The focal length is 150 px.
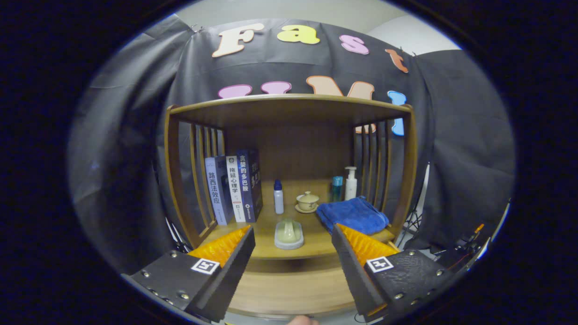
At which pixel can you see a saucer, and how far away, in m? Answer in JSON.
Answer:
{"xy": [307, 210], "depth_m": 0.518}

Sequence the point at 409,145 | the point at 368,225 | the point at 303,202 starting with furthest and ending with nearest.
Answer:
1. the point at 303,202
2. the point at 368,225
3. the point at 409,145

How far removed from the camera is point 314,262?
0.37 metres

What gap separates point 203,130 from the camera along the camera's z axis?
1.264 ft

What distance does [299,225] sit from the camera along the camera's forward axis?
0.39m

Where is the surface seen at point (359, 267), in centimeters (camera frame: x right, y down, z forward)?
(4.2, 7.1, 6.3)

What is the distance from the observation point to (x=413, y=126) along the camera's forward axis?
0.856ft

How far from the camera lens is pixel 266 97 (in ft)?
0.78

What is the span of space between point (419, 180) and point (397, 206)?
700 mm

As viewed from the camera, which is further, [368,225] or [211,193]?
[211,193]

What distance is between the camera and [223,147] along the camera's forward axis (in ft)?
1.79

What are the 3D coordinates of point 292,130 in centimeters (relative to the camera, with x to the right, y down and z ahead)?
(1.5, -14.5, 60.2)

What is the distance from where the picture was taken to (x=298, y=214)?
1.682 ft

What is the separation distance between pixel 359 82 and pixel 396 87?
1.013 ft

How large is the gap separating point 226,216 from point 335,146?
51.3 centimetres

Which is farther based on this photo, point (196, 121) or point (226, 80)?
point (226, 80)

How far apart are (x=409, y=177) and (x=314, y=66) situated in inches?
26.51

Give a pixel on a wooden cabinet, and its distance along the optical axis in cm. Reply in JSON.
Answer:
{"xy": [292, 112], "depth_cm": 35.4}

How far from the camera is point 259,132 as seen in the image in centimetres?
59.1
